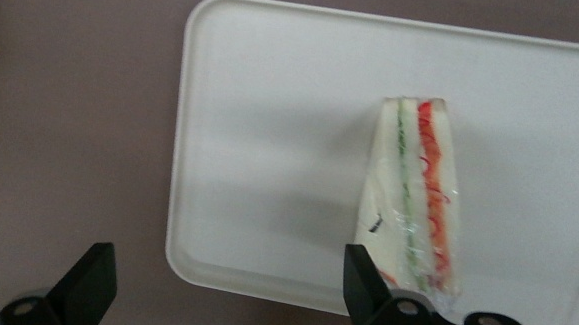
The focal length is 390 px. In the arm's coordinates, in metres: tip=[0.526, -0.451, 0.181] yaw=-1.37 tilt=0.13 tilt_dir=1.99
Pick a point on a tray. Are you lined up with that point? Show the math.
Tray: pixel (260, 140)
Where the gripper would land: (272, 144)
Offset right in the picture ≈ -0.011 m
Offset up in the picture ≈ 0.003 m
Picture right, in the arm's axes = (cos(yaw), sin(yaw)) = (cos(-1.37), sin(-1.37)) = (0.199, -0.980)
Picture up, in the arm's axes = (-sin(yaw), cos(yaw)) = (0.980, 0.199)
Move = offset right × picture right + offset up × picture up = -0.011 × (0.199, -0.980) + 0.003 × (0.980, 0.199) = (0.001, 0.011) m
Goal = tip + move = (0.526, -0.451) + (0.001, 0.011) = (0.527, -0.440) m
Length of the move = √(0.001² + 0.011²) = 0.011 m
Lined up (within 0.02 m)? 0.011 < 0.02, so yes
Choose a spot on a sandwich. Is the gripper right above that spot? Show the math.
Sandwich: pixel (416, 195)
Where the gripper would land: (272, 144)
Offset right in the picture ≈ 0.120 m
Offset up in the picture ≈ -0.038 m
Picture right, in the arm's axes = (cos(yaw), sin(yaw)) = (cos(-1.37), sin(-1.37)) = (0.199, -0.980)
Picture up, in the arm's axes = (-sin(yaw), cos(yaw)) = (0.980, 0.199)
Move = offset right × picture right + offset up × picture up = 0.120 × (0.199, -0.980) + (-0.038) × (0.980, 0.199) = (-0.013, -0.125) m
Goal = tip + move = (0.526, -0.451) + (-0.013, -0.125) = (0.513, -0.576) m
Length of the move = √((-0.013)² + (-0.125)²) = 0.126 m
Lined up (within 0.02 m)? 0.126 ≥ 0.02, so no
